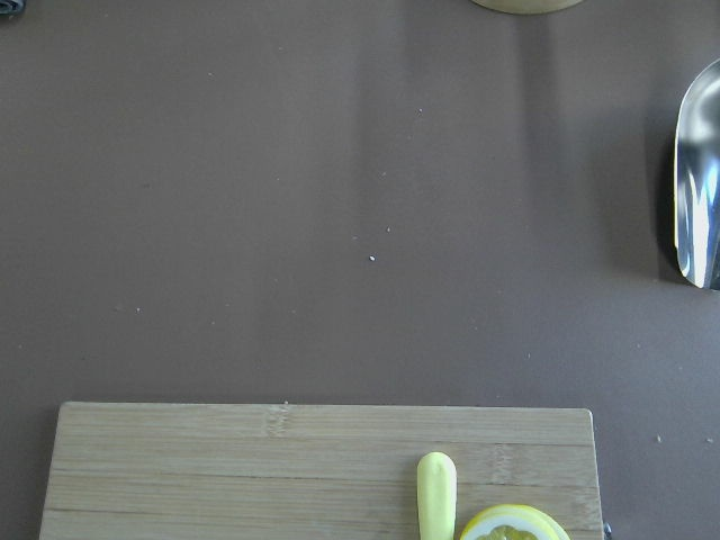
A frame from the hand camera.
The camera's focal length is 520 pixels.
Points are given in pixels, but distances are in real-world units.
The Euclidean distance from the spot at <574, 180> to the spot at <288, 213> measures 20.2 cm.
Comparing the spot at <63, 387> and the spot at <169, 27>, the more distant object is the spot at <169, 27>.
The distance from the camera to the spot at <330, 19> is 41.8 cm.
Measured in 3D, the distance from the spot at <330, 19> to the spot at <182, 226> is 20.3 cm.
